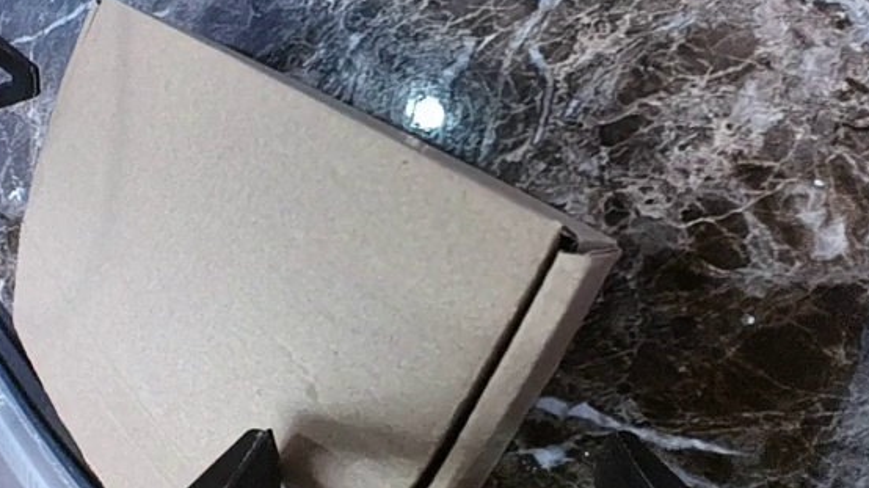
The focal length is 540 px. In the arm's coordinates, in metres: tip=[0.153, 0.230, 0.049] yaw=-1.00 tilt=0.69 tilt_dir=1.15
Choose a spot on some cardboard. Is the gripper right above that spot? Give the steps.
Cardboard: at (250, 258)
Spot straight below the gripper: (440, 462)
Gap right in the picture ≈ -0.038 m
Gap up in the picture ≈ 0.040 m
Picture right, in the arm's axes = (cos(yaw), sin(yaw)) = (cos(-1.00), sin(-1.00)) = (0.540, -0.841)
Picture up, in the arm's axes = (-sin(yaw), cos(yaw)) = (0.841, 0.540)
Move = gap right × picture right + gap up × picture up = -0.038 × (0.540, -0.841) + 0.040 × (0.841, 0.540) = (0.013, 0.054) m
New position = tip + move = (0.153, 0.230) + (0.013, 0.054) = (0.166, 0.284) m
Length of the move = √(0.013² + 0.054²) = 0.056 m
Lined up (within 0.02 m)? 0.056 ≥ 0.02, so no
